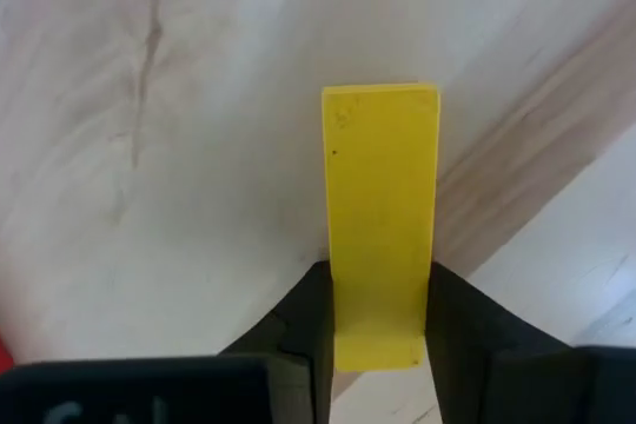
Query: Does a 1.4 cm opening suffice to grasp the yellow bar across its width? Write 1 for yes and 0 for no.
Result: 0
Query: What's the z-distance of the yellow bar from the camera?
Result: ~8.6 cm
